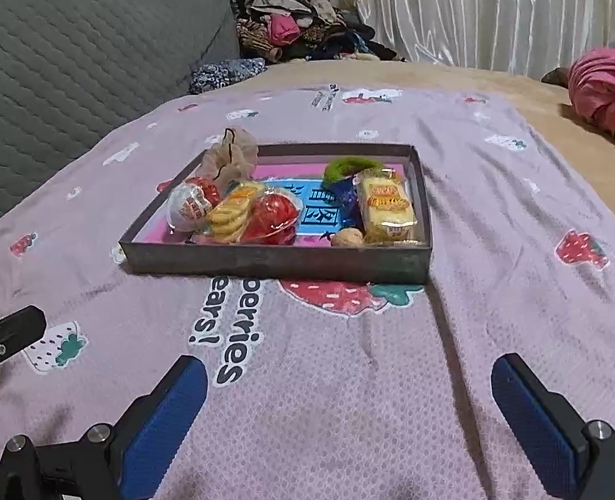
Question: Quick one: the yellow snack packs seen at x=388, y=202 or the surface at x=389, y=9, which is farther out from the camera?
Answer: surface at x=389, y=9

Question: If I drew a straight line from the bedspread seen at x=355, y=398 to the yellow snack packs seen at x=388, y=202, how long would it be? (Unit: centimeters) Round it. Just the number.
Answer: 17

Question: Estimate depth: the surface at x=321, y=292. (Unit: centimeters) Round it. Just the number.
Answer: 28

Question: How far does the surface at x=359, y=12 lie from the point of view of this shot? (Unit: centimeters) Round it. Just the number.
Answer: 202

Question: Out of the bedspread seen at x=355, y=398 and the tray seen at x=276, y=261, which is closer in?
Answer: bedspread

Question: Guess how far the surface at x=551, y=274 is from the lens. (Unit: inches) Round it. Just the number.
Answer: 10

